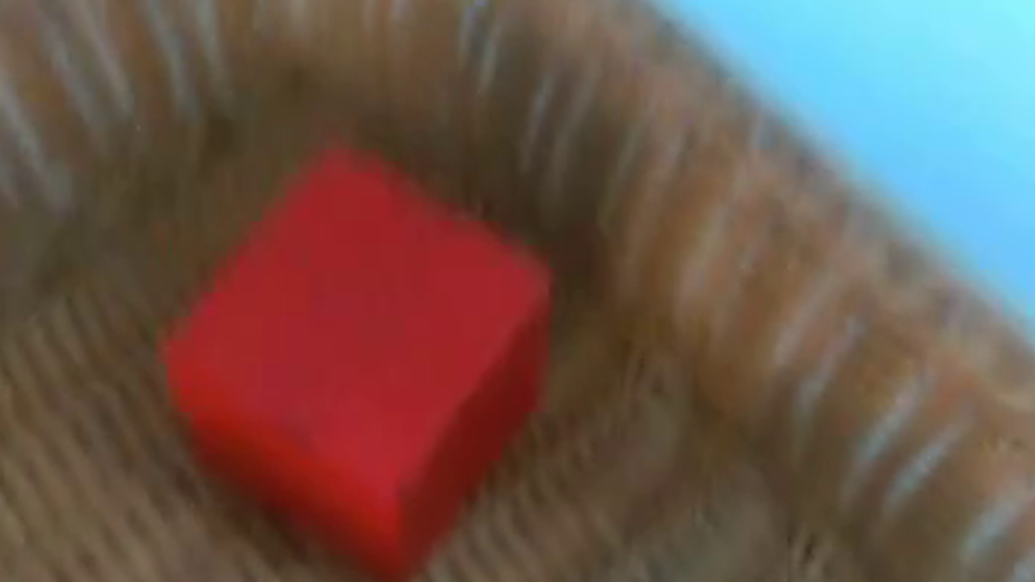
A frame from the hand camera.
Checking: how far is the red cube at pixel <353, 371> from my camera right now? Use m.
0.310 meters
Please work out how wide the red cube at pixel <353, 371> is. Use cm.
6.2 centimeters
